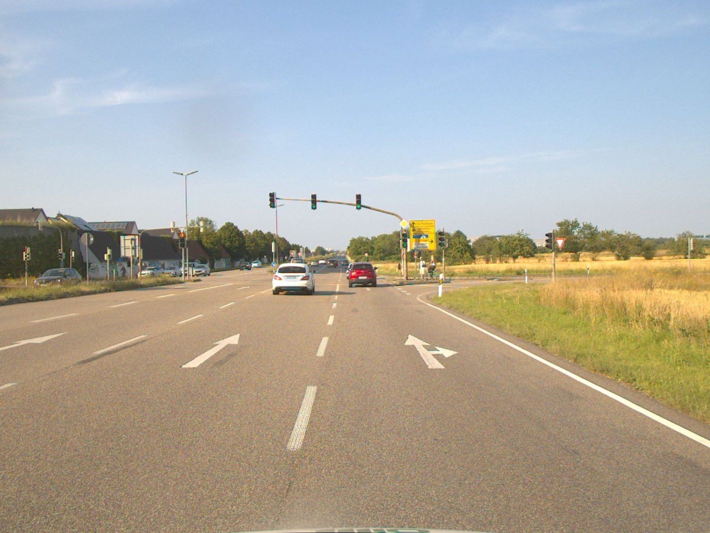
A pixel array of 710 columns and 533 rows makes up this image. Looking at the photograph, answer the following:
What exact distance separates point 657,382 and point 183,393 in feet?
18.6

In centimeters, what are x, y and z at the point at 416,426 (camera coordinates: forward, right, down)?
(671, 57, 142)

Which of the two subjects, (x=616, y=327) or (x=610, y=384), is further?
(x=616, y=327)

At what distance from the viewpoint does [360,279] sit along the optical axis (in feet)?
144

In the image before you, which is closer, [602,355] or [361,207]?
[602,355]

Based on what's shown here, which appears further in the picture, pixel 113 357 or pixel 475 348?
pixel 475 348

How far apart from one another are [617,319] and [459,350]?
5.65 meters

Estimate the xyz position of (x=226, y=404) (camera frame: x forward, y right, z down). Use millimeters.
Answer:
(7691, -1378, 1414)

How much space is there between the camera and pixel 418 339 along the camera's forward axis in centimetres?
1404

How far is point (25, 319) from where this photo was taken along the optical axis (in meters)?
18.5

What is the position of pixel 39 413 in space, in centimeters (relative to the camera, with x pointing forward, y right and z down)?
(722, -322, 143)

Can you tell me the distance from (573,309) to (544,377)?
11214 mm

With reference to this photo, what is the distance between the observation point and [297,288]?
3208cm

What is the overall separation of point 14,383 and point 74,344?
4.33m

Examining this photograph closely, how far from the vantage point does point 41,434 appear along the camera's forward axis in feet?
20.5

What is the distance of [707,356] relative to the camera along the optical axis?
34.2ft

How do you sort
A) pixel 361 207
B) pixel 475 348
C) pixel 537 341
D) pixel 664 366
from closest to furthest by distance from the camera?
pixel 664 366
pixel 475 348
pixel 537 341
pixel 361 207

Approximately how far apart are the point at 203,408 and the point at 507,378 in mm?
4055

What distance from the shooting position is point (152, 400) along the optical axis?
26.1 feet

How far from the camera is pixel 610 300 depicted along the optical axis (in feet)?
55.2

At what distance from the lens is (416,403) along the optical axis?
25.4 feet

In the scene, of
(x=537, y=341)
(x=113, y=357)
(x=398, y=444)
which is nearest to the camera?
(x=398, y=444)

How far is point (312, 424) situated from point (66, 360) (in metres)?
5.77
